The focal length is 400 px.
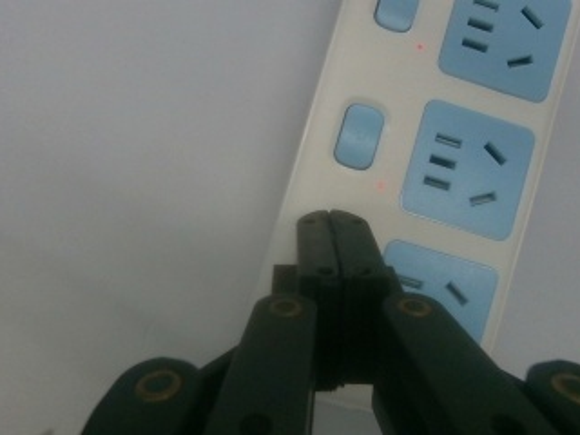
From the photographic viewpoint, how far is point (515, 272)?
0.147 meters

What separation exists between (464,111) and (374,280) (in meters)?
0.069

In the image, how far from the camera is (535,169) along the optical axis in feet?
0.383

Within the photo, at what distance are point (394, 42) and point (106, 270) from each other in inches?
4.77

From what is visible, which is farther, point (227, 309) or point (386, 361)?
point (227, 309)

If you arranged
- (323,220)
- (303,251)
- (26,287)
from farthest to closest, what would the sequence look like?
(26,287) → (323,220) → (303,251)

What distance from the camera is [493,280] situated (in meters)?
0.114

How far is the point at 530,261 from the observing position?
148mm

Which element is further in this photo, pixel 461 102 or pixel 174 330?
pixel 174 330

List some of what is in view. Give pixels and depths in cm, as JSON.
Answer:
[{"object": "power strip", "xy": [417, 173], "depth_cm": 11.5}]

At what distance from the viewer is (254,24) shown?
14.3cm

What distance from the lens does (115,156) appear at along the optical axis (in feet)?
0.457

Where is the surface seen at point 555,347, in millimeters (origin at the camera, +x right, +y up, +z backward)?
(101, -49, -148)

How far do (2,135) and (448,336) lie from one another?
15.4 cm

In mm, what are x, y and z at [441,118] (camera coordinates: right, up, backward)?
(45, 29, -116)

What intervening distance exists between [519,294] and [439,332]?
0.104 m

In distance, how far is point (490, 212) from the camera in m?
0.115

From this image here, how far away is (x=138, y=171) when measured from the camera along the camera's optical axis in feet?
0.459
